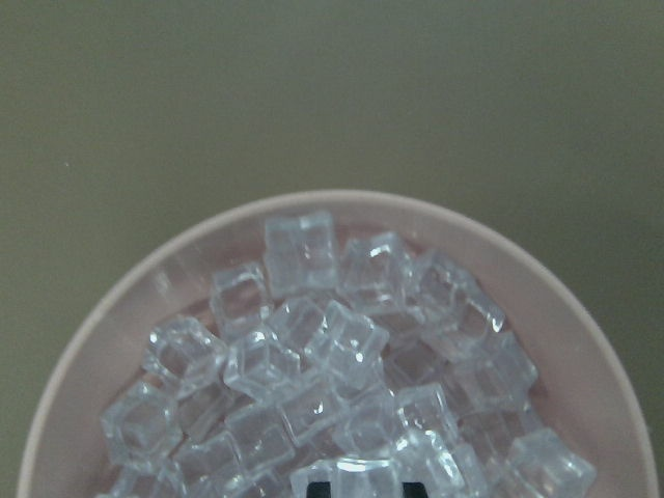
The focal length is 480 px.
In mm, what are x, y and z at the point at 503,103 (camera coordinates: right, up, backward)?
(92, 80, -259)

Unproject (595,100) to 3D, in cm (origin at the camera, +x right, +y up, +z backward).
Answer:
(14.2, 8.2, -26.1)

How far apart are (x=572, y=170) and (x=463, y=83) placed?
7.4 centimetres

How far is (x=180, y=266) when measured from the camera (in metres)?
0.16

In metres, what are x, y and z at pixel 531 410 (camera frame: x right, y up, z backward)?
(0.078, -0.062, -0.190)

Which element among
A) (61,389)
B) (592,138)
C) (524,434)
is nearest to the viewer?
(61,389)

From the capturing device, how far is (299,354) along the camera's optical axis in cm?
19.0

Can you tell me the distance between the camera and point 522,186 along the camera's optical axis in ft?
0.84

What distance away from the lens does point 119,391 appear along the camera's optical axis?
17.9cm

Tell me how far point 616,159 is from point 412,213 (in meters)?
0.16

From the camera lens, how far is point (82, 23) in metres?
0.25

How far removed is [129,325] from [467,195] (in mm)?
175

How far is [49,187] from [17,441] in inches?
4.98

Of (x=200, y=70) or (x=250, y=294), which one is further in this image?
(x=200, y=70)

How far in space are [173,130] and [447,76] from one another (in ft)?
0.48

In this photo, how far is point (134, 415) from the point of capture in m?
0.18

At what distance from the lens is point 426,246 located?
0.594 ft

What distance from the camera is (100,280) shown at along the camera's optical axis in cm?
24.3

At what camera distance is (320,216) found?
0.528 ft

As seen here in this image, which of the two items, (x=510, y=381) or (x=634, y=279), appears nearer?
(x=510, y=381)

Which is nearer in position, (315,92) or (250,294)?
(250,294)

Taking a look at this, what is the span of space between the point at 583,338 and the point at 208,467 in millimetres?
144

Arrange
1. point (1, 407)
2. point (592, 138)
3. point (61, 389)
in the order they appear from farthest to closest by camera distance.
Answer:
1. point (592, 138)
2. point (1, 407)
3. point (61, 389)
